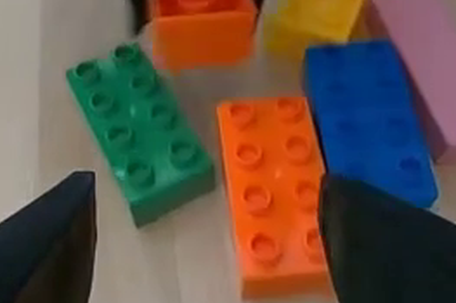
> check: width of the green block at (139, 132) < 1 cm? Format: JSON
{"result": false}
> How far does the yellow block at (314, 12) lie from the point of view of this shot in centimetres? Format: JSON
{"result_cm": 21.8}
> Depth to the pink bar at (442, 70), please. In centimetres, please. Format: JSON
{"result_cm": 20.2}
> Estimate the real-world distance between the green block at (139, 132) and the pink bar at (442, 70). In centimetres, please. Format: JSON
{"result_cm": 11.2}
